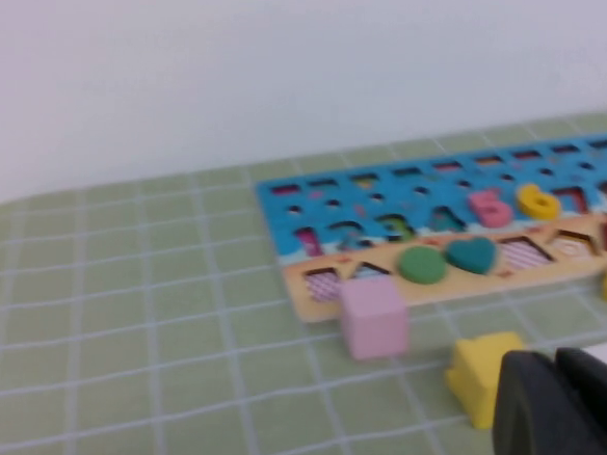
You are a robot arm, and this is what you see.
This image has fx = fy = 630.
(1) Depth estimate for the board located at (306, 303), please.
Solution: 43.7 cm
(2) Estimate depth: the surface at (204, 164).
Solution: 60.7 cm
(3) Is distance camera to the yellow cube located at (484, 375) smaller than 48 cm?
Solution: yes
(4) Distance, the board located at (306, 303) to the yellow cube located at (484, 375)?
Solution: 14.0 cm
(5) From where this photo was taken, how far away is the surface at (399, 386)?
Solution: 37.9 cm
